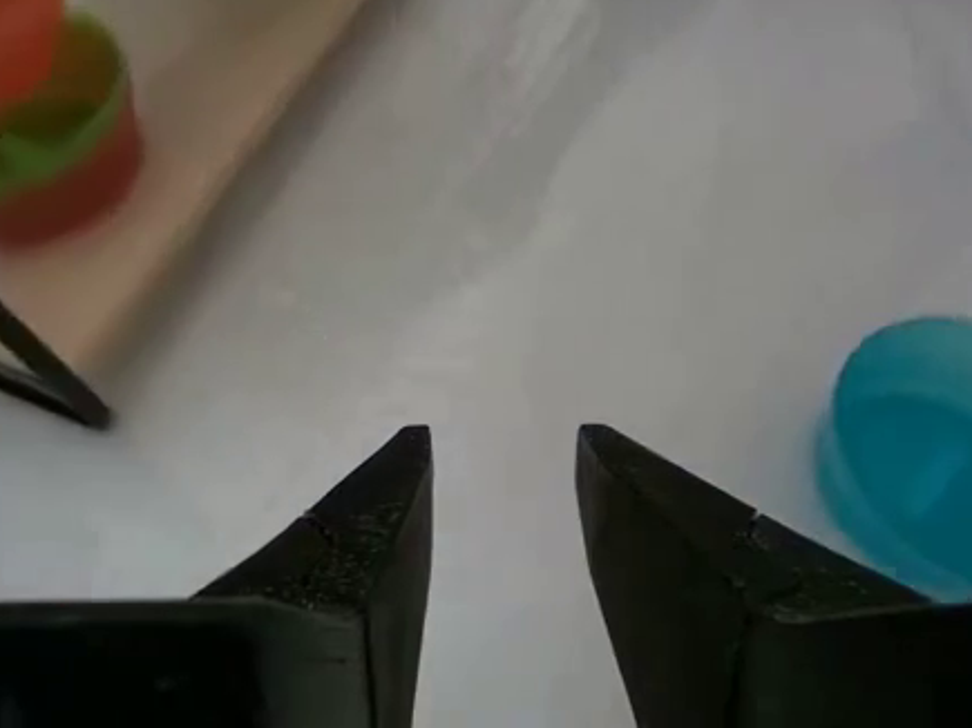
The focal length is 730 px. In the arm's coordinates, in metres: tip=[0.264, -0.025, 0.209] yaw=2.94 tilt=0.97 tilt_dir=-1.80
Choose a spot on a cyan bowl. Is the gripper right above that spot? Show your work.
Cyan bowl: pixel (968, 449)
Where the gripper would land: (447, 693)
Offset right in the picture ≈ 0.239 m
Offset up in the picture ≈ 0.098 m
Picture right, in the arm's axes = (cos(yaw), sin(yaw)) = (cos(2.94), sin(2.94)) = (-0.980, 0.200)
Picture up, in the arm's axes = (-sin(yaw), cos(yaw)) = (-0.200, -0.980)
Move = offset right × picture right + offset up × picture up = 0.239 × (-0.980, 0.200) + 0.098 × (-0.200, -0.980) = (-0.254, -0.048) m
Goal = tip + move = (0.264, -0.025) + (-0.254, -0.048) = (0.010, -0.073) m
Distance to move = √((-0.254)² + (-0.048)²) = 0.258 m
Lined up (within 0.02 m)? 0.258 ≥ 0.02, so no
